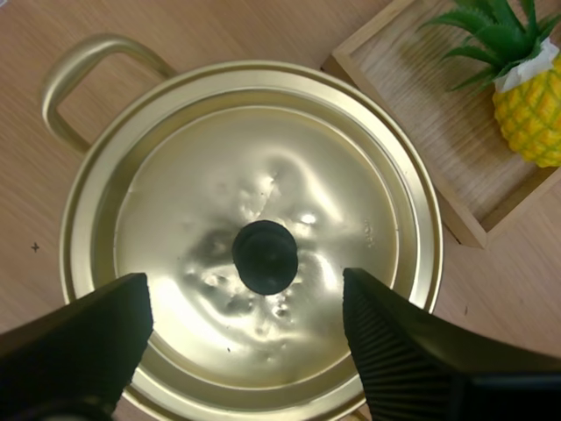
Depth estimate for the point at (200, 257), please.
5.8 inches.
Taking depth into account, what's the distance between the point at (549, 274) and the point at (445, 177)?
4.6 inches.
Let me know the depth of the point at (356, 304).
4.2 inches.
